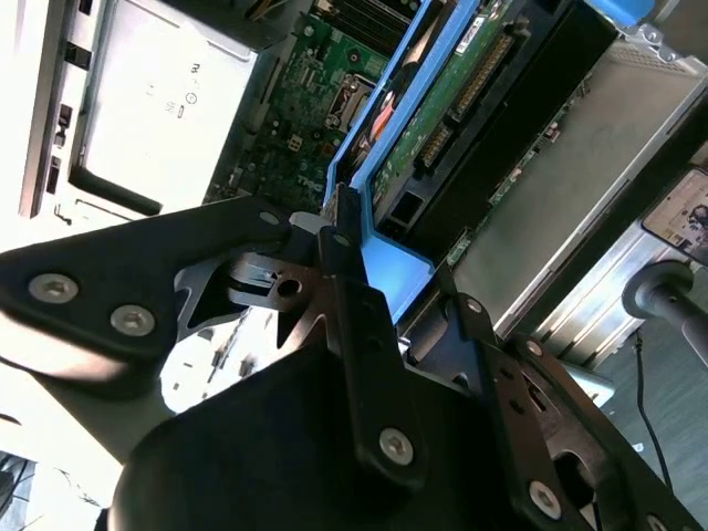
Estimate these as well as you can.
Length of the straight line joining the disk at (464, 100) and the spot at pixel (492, 309)? In inches, please.
Answer: about 10.6 inches
Tell me how far into the scene the disk at (464, 100) sits, measured from the camera. In inches, please.
Answer: about 4.5 inches
What depth does the camera see the spot at pixel (295, 23) at? In inches, please.
Answer: about 14.5 inches
What distance separates the spot at pixel (669, 34) from the spot at pixel (496, 87)? In inches, please.
Answer: about 8.5 inches
Would you say the spot at pixel (173, 97) is behind the spot at pixel (496, 87), depth-wise, from the camera's view?
Answer: yes
How far does the spot at pixel (205, 138) sit from the spot at pixel (295, 23)? In inches, please.
Answer: about 6.6 inches
